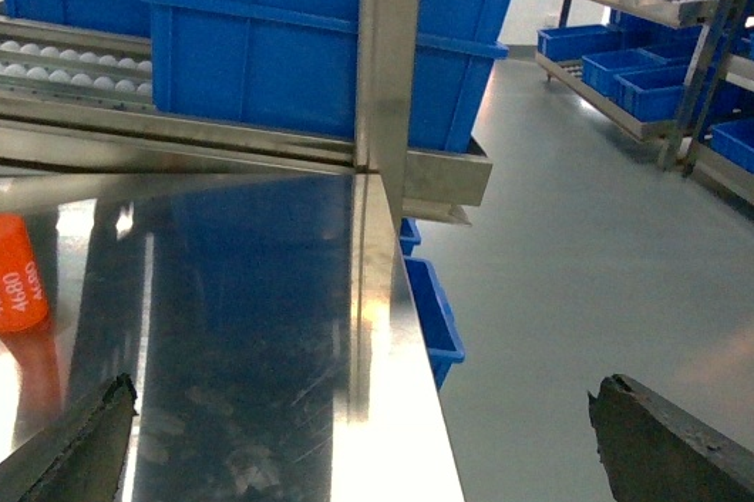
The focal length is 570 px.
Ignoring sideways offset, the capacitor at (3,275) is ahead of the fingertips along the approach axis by 28.1 cm.
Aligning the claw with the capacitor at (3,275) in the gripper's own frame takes 24.2 cm left and 15.1 cm down.
